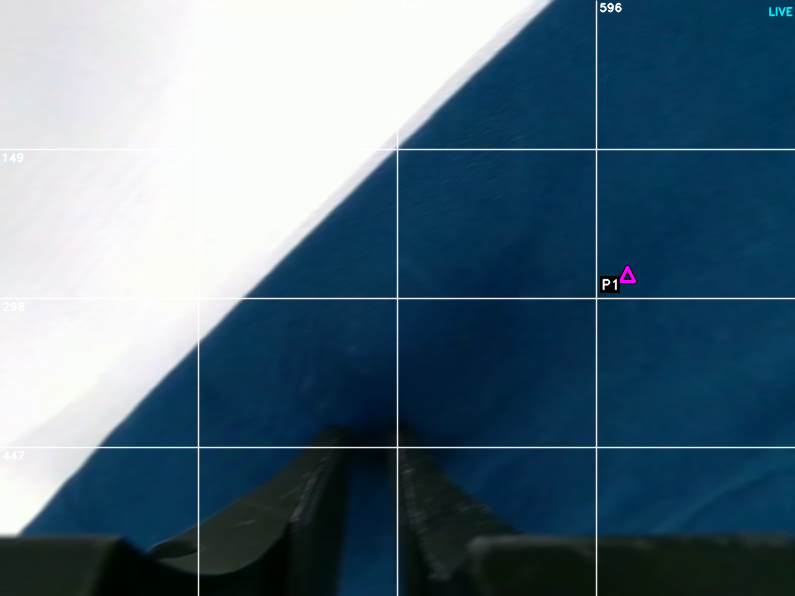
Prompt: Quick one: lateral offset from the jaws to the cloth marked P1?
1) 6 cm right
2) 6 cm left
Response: 1

